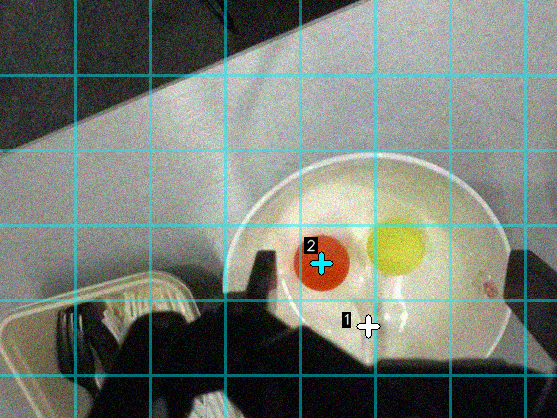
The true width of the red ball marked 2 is 3.9 cm.
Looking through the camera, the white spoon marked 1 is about 30.8 cm away.
